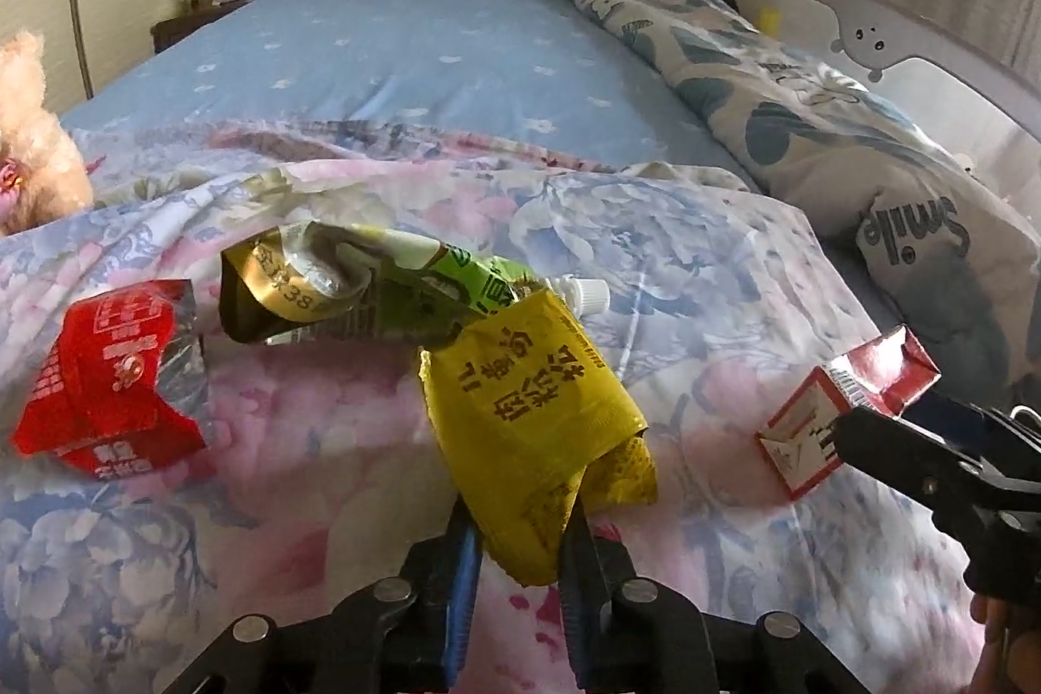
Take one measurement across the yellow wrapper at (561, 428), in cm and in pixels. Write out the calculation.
Physical span: about 4.4 cm
Edge pixels: (455, 480), (630, 396)
Span in pixels = sqrt((630 - 455)^2 + (480 - 396)^2) = 194 px
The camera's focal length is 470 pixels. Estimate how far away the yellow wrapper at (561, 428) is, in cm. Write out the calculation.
Distance from the camera = focal length * physical span / span in pixels = 470 * 4.4 / 194 = 10.7 cm
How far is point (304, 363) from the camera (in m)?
0.162
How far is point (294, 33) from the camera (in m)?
0.701
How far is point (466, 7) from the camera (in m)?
0.933
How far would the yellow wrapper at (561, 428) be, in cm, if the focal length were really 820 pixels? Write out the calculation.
Distance from the camera = focal length * physical span / span in pixels = 820 * 4.4 / 194 = 18.6 cm
